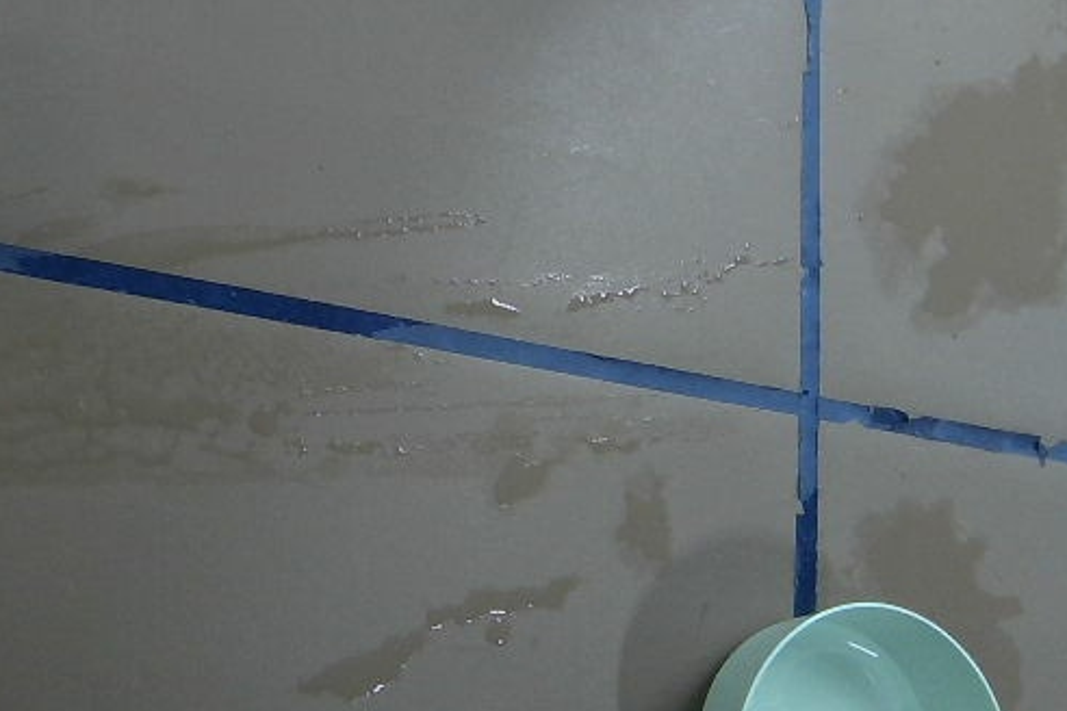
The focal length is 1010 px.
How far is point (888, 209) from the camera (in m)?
0.47
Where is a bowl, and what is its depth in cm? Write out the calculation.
Pixel: (855, 692)
Opposite edges: (710, 691), (990, 691)
Span in pixels = 990 − 710 = 280 px
True span ≈ 10.7 cm
Distance = focal length × true span / span in pixels = 1010 × 10.7 / 280 = 38.6 cm
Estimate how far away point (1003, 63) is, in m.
0.52
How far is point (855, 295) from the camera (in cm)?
45.8
